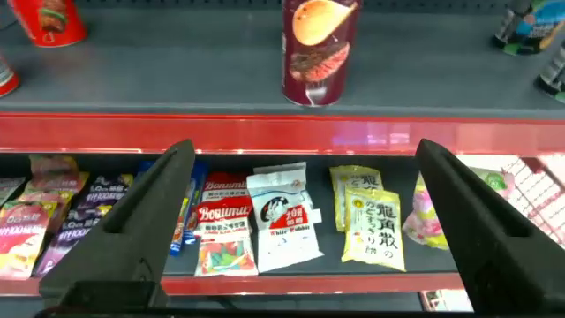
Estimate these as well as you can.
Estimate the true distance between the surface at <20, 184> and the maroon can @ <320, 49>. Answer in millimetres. The distance is about 851 millimetres.
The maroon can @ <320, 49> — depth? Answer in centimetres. The camera is 25.1 centimetres from the maroon can @ <320, 49>.
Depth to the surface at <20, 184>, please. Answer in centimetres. That's 72.7 centimetres.
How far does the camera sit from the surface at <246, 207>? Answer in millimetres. About 640 millimetres from the camera.
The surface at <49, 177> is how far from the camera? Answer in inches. It's about 28.7 inches away.
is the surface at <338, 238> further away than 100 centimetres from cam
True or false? false
